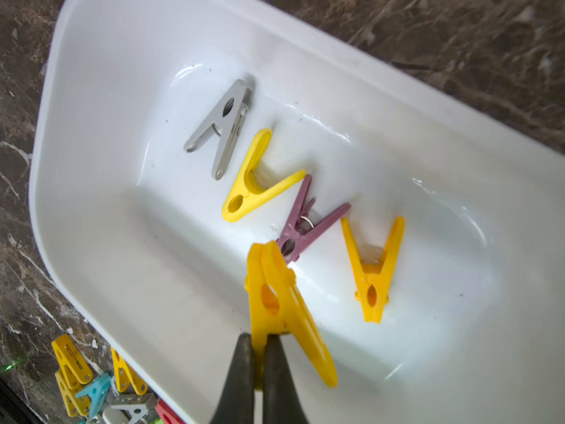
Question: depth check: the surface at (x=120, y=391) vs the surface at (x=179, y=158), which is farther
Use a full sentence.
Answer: Given the surface at (x=120, y=391) and the surface at (x=179, y=158), the farther one from the lens is the surface at (x=120, y=391).

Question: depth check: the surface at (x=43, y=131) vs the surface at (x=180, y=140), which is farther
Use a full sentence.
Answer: Given the surface at (x=43, y=131) and the surface at (x=180, y=140), the farther one from the lens is the surface at (x=180, y=140).

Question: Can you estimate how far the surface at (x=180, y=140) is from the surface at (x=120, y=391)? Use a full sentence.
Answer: The estimated distance from the surface at (x=180, y=140) to the surface at (x=120, y=391) is 0.233m.

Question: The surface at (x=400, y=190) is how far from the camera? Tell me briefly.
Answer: The surface at (x=400, y=190) sits 0.130m from the camera.

